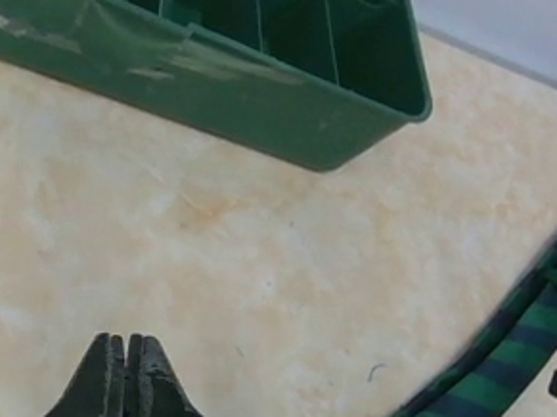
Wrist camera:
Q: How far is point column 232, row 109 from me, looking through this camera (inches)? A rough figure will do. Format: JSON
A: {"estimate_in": 21}
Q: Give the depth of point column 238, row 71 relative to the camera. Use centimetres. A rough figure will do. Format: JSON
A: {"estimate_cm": 49}
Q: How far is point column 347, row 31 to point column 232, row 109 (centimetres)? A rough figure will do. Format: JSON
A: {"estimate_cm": 14}
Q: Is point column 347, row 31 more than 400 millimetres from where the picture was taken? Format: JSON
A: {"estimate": true}
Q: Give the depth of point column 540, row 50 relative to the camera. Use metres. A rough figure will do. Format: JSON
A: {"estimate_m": 0.89}
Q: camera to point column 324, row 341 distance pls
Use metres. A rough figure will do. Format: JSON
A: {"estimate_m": 0.53}
